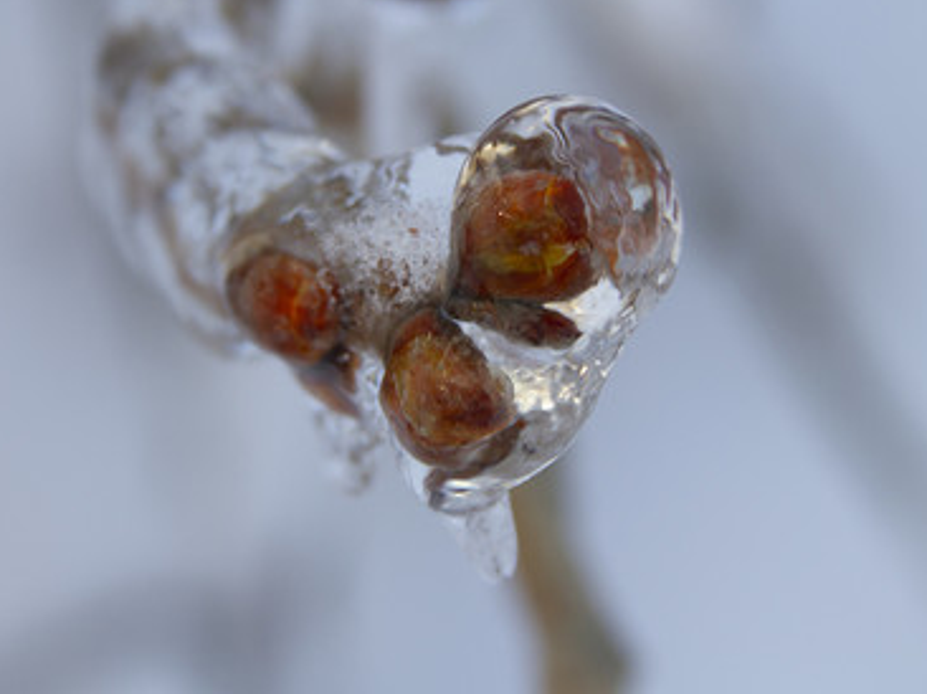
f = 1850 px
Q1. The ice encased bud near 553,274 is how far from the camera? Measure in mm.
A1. 56 millimeters

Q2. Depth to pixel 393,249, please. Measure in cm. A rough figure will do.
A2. 6 centimeters

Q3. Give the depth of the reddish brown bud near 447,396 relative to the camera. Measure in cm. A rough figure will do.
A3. 6 centimeters

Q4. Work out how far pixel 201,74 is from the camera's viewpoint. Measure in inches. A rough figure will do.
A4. 3 inches

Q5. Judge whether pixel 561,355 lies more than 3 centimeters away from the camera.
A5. yes

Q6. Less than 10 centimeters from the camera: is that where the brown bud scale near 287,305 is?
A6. yes

